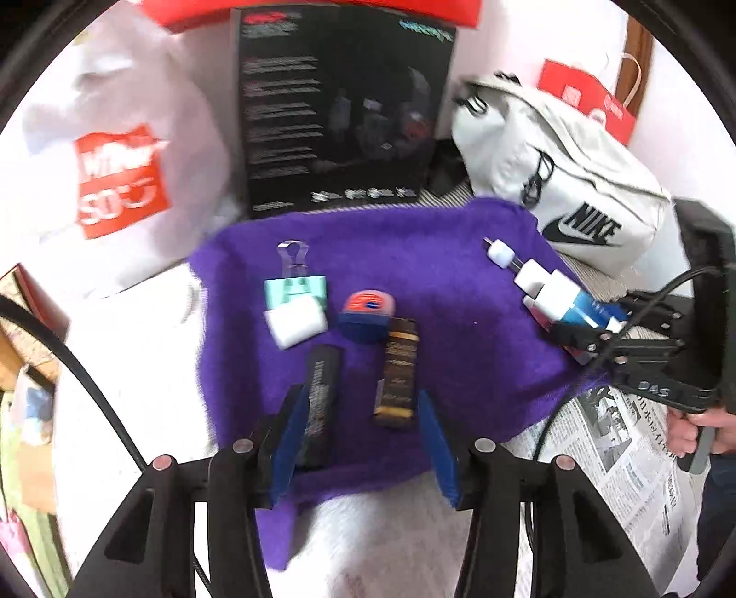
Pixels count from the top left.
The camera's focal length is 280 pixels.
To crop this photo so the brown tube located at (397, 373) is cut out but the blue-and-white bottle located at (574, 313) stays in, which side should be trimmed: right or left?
left
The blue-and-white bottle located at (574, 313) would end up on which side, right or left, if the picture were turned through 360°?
right
